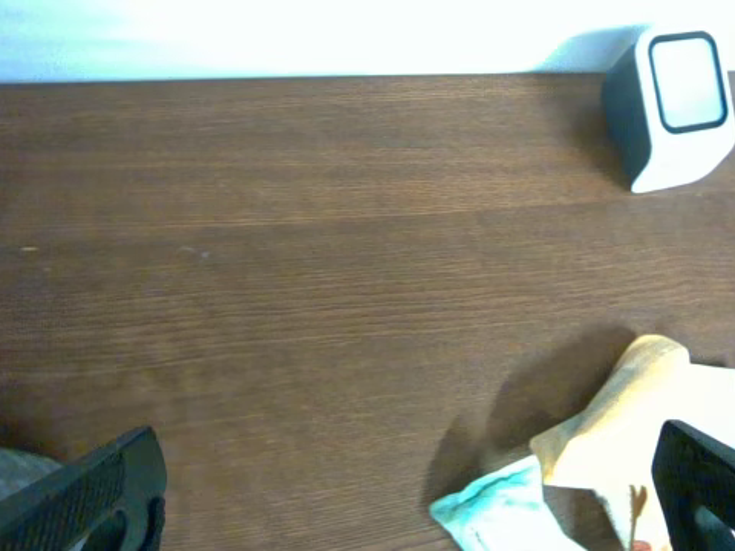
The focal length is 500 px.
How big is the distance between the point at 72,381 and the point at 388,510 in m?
0.242

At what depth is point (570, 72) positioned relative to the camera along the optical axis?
496 mm

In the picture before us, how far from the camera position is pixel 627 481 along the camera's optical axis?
1.073 feet

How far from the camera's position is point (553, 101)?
1.585 feet

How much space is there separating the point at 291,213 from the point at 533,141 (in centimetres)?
23.9

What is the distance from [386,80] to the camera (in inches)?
18.71

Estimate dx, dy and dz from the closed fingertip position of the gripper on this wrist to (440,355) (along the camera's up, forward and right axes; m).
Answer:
(-0.030, 0.297, 0.051)

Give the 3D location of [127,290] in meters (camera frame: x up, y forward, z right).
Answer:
(-0.011, 0.394, -0.181)

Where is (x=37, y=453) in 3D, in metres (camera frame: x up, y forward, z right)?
(-0.120, 0.353, -0.222)

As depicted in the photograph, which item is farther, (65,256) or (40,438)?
(65,256)

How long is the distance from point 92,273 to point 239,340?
124 mm

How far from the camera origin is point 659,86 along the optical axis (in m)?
0.398

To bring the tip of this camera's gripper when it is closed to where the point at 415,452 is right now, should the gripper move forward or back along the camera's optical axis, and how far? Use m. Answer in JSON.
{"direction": "forward", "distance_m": 0.272}

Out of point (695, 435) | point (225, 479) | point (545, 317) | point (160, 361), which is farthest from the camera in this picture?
point (545, 317)

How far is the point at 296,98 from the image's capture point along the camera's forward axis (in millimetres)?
461

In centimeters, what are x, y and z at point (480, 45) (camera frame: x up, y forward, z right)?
(21.3, 45.1, 10.4)

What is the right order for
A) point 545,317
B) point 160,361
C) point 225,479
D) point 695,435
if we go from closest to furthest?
1. point 695,435
2. point 225,479
3. point 160,361
4. point 545,317

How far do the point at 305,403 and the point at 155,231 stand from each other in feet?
0.596

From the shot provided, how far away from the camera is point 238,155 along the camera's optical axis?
43.8 centimetres

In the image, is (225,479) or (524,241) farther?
(524,241)

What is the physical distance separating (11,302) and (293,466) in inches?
9.41

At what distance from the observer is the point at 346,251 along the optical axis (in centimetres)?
41.6

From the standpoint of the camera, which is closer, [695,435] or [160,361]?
[695,435]

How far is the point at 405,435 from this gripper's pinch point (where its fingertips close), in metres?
0.290

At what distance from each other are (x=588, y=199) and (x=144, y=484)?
447 millimetres

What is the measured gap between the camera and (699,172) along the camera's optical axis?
0.439 metres

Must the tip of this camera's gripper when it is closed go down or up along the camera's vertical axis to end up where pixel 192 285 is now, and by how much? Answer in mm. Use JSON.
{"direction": "up", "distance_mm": 26}
